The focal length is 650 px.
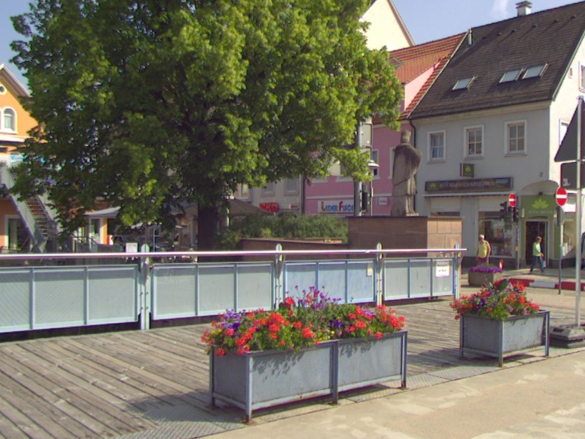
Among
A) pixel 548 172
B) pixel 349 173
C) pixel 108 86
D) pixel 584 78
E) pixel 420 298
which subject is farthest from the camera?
pixel 584 78

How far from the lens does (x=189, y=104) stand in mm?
20414

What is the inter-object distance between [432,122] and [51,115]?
66.8 ft

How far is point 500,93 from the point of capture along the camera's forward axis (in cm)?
3169

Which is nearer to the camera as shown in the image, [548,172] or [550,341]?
[550,341]

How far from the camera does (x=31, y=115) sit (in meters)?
19.1

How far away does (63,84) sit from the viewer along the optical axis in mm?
19790

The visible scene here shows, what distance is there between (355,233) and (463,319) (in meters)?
7.80

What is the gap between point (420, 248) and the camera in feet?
43.3

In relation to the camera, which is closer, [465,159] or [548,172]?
[548,172]

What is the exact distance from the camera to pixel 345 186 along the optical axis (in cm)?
3908

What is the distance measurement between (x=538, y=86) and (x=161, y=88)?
723 inches

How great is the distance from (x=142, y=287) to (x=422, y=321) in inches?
160

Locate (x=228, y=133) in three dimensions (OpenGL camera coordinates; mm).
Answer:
(-1791, 2305, -18216)

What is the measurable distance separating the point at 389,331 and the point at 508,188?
79.9ft

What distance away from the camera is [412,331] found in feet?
28.2

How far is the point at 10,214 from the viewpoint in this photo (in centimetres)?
3346

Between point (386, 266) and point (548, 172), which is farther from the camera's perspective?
point (548, 172)

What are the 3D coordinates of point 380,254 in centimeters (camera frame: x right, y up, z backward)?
(155, -60, -1150)

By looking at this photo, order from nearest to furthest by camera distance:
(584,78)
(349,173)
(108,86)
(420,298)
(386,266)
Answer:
(386,266) → (420,298) → (108,86) → (349,173) → (584,78)

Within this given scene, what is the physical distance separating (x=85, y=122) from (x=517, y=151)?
1959 cm

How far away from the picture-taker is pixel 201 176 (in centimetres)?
1970

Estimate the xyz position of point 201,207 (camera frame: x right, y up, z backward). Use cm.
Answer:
(-269, 35, -1934)
